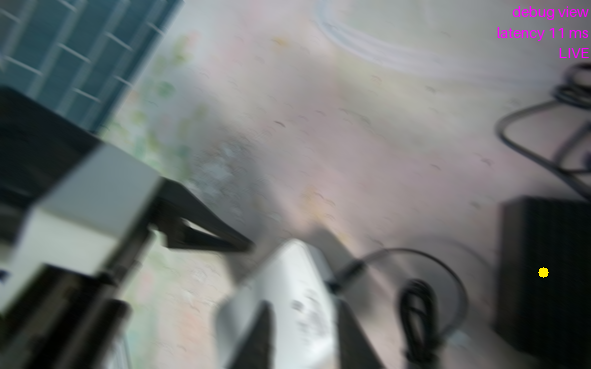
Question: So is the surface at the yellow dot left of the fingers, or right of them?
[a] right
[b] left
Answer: a

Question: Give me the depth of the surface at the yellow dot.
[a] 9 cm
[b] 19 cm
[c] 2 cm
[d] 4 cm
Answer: a

